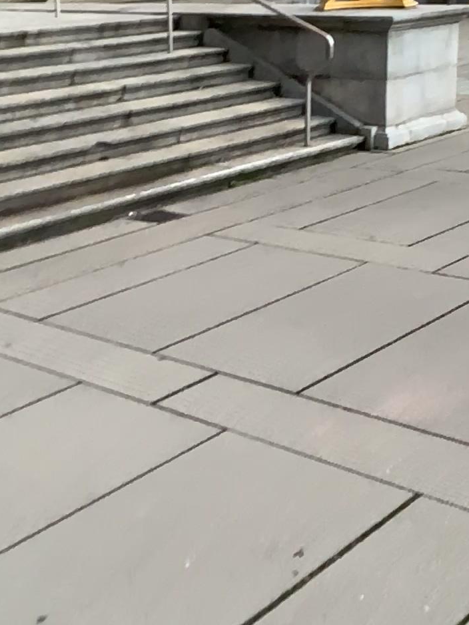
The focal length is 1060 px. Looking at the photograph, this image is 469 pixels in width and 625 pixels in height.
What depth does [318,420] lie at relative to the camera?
3.82 metres

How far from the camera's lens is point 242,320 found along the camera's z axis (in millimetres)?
4847

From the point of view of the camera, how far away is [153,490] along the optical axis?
3330 mm

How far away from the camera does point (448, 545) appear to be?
3001 mm

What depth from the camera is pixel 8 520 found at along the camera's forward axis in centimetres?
317

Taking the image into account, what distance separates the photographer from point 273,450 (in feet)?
11.8

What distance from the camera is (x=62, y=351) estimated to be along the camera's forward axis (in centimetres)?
455

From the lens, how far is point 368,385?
4.11m
